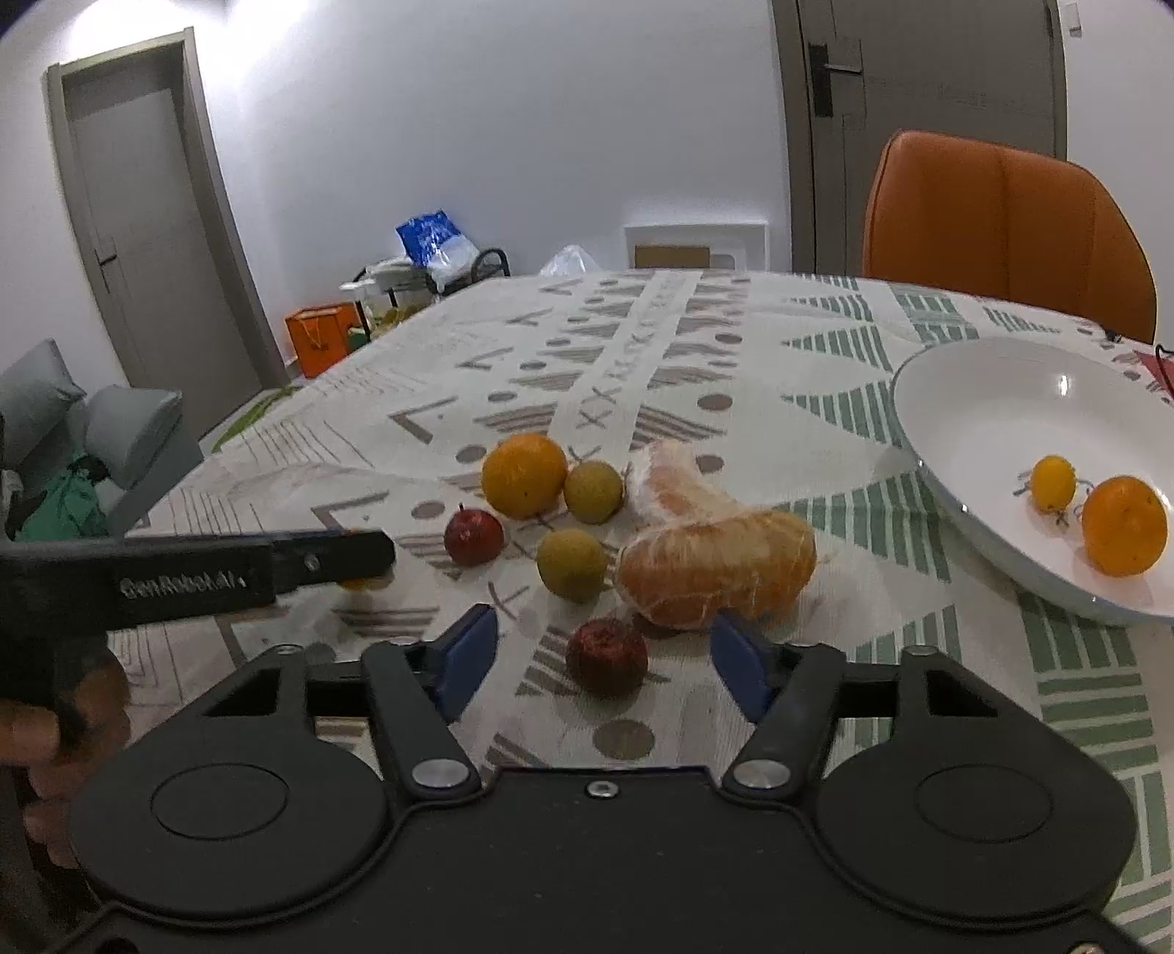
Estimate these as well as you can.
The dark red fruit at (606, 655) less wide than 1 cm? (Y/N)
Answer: N
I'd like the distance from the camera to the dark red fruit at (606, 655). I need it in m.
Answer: 0.162 m
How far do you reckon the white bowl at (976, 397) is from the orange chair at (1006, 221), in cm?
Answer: 56.0 cm
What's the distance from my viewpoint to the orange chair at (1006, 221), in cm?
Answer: 53.5 cm
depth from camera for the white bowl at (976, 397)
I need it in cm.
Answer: 24.0 cm
